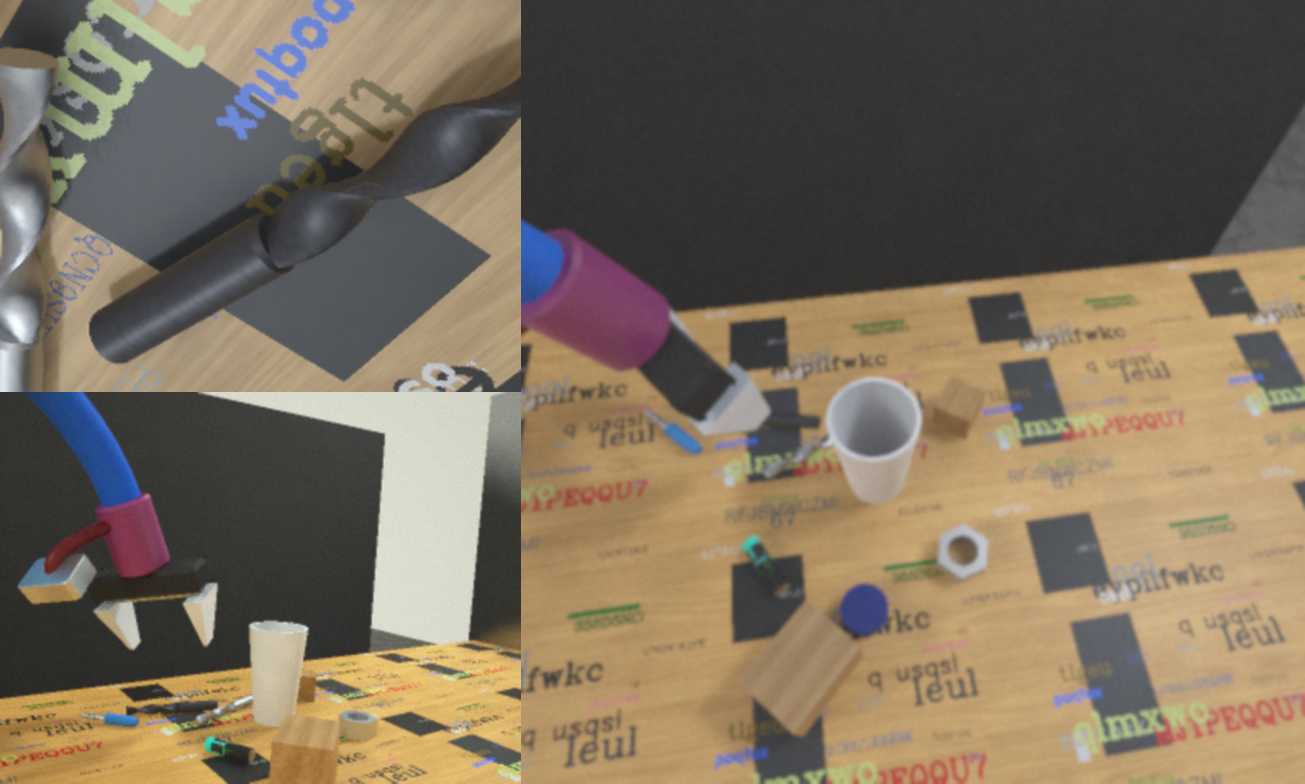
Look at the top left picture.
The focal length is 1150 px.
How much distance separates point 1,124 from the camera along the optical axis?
0.220 m

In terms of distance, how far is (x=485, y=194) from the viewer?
202 mm

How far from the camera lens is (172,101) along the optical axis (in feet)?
0.678

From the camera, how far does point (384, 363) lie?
0.776 ft

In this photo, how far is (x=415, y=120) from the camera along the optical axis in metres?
0.191

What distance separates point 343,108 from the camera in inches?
7.79

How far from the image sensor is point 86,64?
8.12 inches
